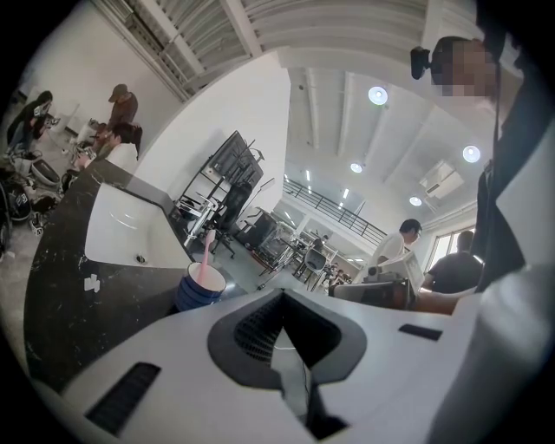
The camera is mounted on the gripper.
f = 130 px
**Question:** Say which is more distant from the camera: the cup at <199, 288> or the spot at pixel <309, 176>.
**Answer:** spot at pixel <309, 176>

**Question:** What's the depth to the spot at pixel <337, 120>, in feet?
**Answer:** 15.5

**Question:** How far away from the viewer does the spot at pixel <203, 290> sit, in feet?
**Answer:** 0.5

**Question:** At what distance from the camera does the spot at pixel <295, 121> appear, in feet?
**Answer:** 19.4

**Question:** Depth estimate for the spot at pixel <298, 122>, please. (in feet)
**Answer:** 19.3

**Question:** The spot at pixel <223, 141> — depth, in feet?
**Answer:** 6.5

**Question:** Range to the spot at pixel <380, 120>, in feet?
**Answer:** 10.8

